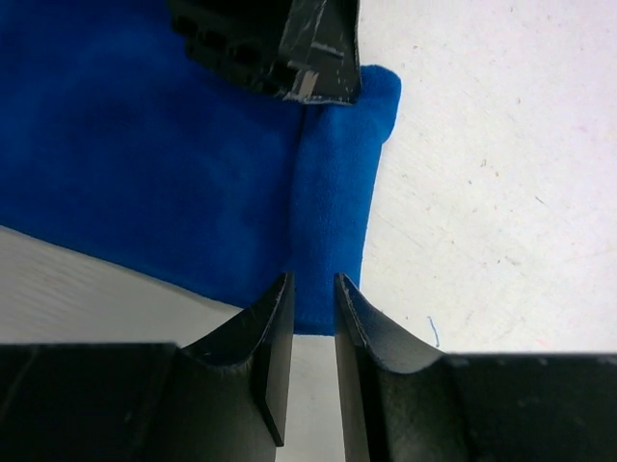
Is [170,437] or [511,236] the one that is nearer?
[170,437]

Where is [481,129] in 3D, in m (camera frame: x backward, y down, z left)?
(-0.292, -0.083, -0.128)

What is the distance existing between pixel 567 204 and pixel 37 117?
1.239 ft

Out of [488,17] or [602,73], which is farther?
[602,73]

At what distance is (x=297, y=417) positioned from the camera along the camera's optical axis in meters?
0.237

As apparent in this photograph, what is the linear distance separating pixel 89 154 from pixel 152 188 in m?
0.035

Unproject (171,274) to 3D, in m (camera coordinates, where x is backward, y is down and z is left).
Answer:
(-0.209, 0.021, 0.080)

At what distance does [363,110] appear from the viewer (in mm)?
220

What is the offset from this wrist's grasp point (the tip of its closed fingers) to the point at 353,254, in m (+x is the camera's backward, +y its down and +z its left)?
(-0.055, -0.008, -0.021)

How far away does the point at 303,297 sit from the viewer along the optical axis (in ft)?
0.631

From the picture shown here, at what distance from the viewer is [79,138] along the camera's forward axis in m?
0.192

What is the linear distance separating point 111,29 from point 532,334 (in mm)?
354

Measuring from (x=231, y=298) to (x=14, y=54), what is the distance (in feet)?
0.530

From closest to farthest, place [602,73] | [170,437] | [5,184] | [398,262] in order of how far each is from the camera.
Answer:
[170,437] < [5,184] < [398,262] < [602,73]

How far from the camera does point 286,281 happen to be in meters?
0.136

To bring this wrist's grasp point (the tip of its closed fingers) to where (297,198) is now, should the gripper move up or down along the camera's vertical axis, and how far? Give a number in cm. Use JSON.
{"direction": "up", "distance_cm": 3.9}

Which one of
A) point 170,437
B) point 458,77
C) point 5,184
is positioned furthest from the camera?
point 458,77

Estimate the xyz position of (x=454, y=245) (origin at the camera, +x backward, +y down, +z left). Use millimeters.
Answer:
(-281, 7, -103)

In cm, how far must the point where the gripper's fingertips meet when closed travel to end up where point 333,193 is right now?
6.7

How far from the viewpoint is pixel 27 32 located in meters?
0.182

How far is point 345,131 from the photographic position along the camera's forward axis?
0.693 feet

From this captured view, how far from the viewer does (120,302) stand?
0.680 ft

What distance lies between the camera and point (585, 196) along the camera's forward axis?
327 millimetres

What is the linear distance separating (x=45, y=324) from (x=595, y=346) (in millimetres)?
408

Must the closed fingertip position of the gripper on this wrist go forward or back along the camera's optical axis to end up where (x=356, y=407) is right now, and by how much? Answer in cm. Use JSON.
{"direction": "back", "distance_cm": 5.9}

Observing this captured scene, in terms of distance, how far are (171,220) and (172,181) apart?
0.071 feet

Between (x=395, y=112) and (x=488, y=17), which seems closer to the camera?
(x=395, y=112)
